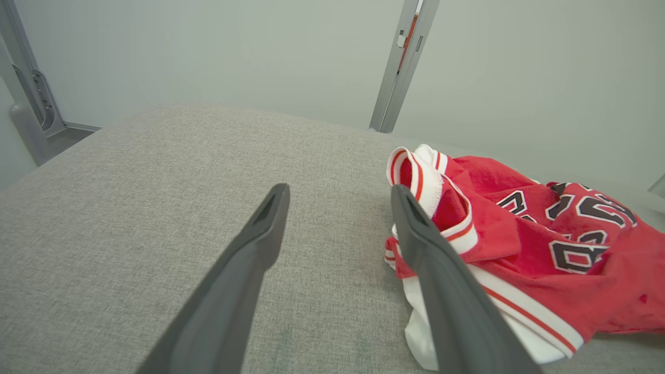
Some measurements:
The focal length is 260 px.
**Question:** Tell me the distance from the viewpoint to the spot at pixel (119, 149). Roughly is fine. Answer in a sentence.
**Answer:** Looking through the camera, the spot at pixel (119, 149) is about 28 cm away.

**Question:** Camera distance of the spot at pixel (253, 77)? Roughly is fine. Answer in a sentence.
**Answer:** The spot at pixel (253, 77) lies at roughly 69 cm from the camera.

**Question:** Find the distance between the spot at pixel (120, 230) and the camera. Roughly is fine. Answer in a sentence.
**Answer:** From where the picture was taken, the spot at pixel (120, 230) is about 20 cm away.

**Question:** Let me know the depth of the spot at pixel (293, 353). Roughly is fine. Answer in a sentence.
**Answer:** The photo places the spot at pixel (293, 353) at a depth of 15 cm.

**Question:** How far from the camera would you say the spot at pixel (327, 300) is? Roughly is fine. Answer in a sentence.
**Answer:** The distance between the lens and the spot at pixel (327, 300) is 18 cm.

**Question:** Give me the range from the camera to the spot at pixel (481, 360). Roughly is fine. Answer in a sentence.
**Answer:** Relative to the camera, the spot at pixel (481, 360) sits at a depth of 5 cm.

**Question:** What's the range from the camera to the spot at pixel (217, 122)? Roughly is fine. Answer in a sentence.
**Answer:** The camera depth at the spot at pixel (217, 122) is 36 cm.

**Question:** Distance between the spot at pixel (481, 360) and the spot at pixel (327, 300) please
Roughly is fine. Answer in a sentence.
**Answer:** Measured in 3D, the distance from the spot at pixel (481, 360) to the spot at pixel (327, 300) is 14 cm.

